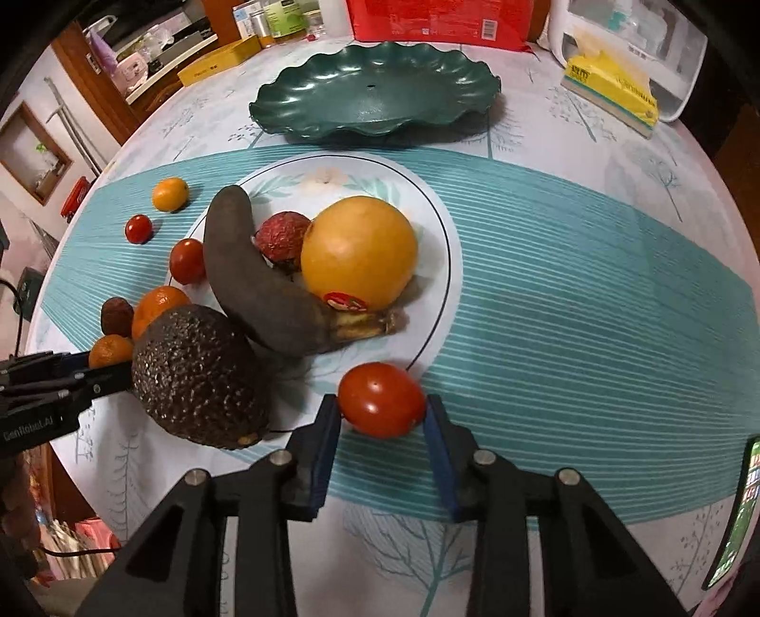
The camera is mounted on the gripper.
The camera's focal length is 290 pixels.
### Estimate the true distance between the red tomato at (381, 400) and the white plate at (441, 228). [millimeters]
The white plate at (441, 228) lies at a distance from the red tomato at (381, 400) of about 107 mm.

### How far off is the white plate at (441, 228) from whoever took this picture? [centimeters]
The camera sees the white plate at (441, 228) at a depth of 16 cm.

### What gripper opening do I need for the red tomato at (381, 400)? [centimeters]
The red tomato at (381, 400) is approximately 3 cm in width.

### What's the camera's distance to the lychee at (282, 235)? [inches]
The lychee at (282, 235) appears at a camera distance of 5 in.

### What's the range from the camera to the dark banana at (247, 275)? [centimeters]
The dark banana at (247, 275) is at a depth of 13 cm.

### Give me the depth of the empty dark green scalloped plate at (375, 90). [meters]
In camera coordinates, the empty dark green scalloped plate at (375, 90) has a depth of 0.21 m.

